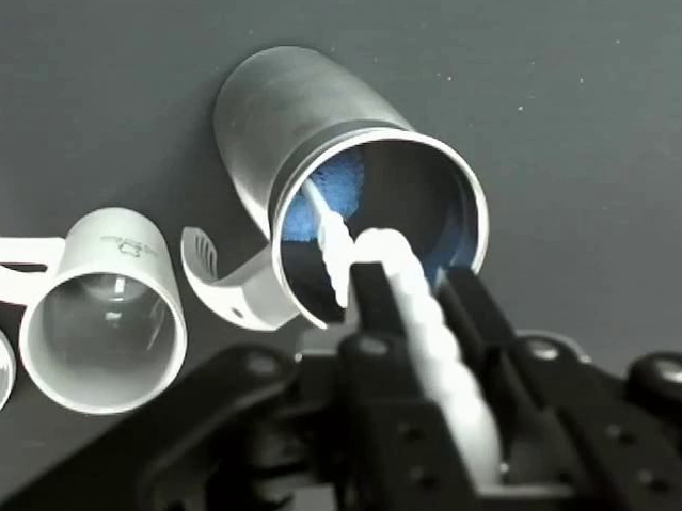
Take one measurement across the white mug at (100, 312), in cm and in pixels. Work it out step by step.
Physical size ≈ 8.6 cm
Edges: (19, 334), (177, 293)
Size in pixels = √((177 - 19)² + (334 - 293)²) = 163 px
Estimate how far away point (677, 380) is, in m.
0.118
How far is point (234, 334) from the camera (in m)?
0.558
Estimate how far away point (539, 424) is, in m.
0.110
